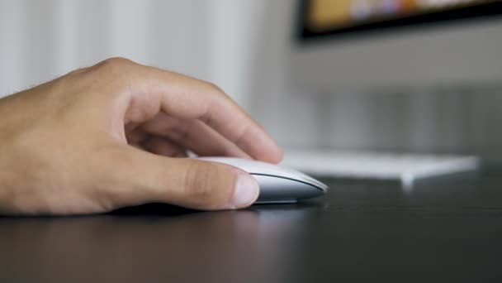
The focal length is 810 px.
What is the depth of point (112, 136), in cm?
45.6
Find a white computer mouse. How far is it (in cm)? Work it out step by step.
Pixel: (275, 180)
Edges: (197, 157), (323, 194)
Apparent size = √((323 − 197)² + (194 − 157)²) = 131 px
Actual size ≈ 8.0 cm
Distance from the camera = focal length × actual size / apparent size = 810 × 8.0 / 131 = 49.5 cm
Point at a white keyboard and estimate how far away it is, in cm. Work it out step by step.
Pixel: (378, 164)
Edges: (282, 162), (479, 167)
Apparent size = √((479 − 282)² + (167 − 162)²) = 197 px
Actual size ≈ 17.0 cm
Distance from the camera = focal length × actual size / apparent size = 810 × 17.0 / 197 = 69.9 cm
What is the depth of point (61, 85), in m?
0.47
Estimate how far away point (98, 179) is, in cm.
44.0
